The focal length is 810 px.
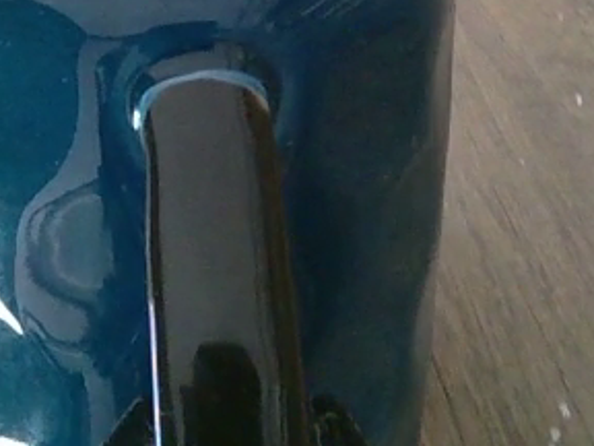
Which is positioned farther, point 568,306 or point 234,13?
point 568,306

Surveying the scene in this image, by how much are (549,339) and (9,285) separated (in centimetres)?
19.7

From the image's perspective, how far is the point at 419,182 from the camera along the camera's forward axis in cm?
10.9

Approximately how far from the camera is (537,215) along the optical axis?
0.871 feet

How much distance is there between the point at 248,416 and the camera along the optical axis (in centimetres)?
7.1

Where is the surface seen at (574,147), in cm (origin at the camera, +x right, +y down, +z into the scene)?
(8.4, -2.4, 25.3)

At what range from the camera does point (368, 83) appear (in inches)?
3.79

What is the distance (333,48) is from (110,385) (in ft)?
0.154

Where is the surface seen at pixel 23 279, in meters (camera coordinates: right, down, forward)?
(-0.032, 0.007, 0.092)

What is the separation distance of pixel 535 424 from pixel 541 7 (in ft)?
0.441

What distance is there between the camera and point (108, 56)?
8.4cm

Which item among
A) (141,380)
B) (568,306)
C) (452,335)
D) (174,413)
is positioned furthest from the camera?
(452,335)

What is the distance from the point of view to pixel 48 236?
0.294 ft

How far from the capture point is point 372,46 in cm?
9.5

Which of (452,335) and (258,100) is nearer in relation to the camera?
(258,100)

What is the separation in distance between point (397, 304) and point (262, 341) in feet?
0.139

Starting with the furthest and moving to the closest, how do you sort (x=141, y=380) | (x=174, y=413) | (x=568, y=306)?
(x=568, y=306) → (x=141, y=380) → (x=174, y=413)

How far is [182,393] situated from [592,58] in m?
0.215

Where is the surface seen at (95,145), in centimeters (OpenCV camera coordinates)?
(-2.2, -0.8, 8.6)

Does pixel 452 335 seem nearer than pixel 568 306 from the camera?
No

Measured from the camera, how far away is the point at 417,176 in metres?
0.108

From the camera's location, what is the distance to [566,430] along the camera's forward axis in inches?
9.65

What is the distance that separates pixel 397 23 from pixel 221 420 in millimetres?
51
